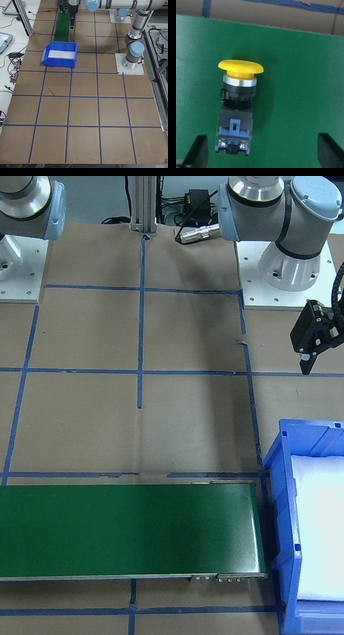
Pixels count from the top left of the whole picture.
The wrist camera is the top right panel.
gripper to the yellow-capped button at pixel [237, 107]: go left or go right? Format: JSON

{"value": "left"}

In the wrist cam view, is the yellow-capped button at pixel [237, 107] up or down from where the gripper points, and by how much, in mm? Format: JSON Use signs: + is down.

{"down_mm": -26}

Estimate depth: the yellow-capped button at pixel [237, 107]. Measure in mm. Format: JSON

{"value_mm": 160}

